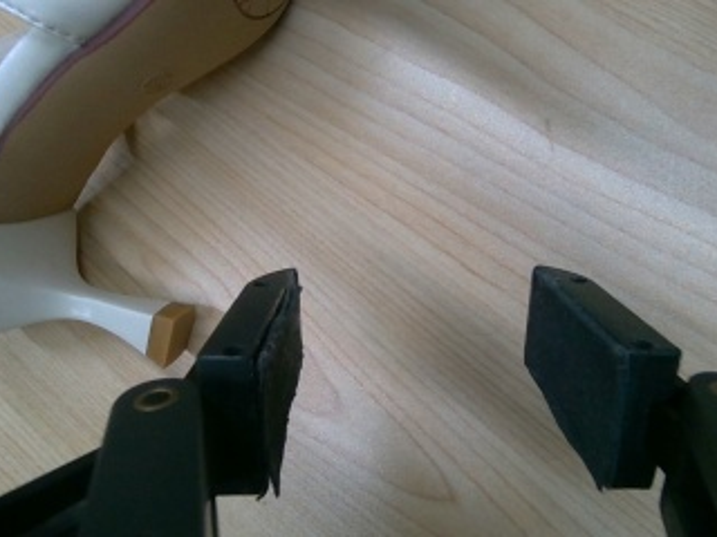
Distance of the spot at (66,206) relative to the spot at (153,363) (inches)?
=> ~2.2 in.
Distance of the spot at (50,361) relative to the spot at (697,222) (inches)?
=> ~7.9 in.
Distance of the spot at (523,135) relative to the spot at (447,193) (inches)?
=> ~1.1 in.
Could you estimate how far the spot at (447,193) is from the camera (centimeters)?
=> ~14.3 cm.
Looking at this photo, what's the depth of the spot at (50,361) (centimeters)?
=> ~16.3 cm.
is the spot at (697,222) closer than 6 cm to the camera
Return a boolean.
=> False
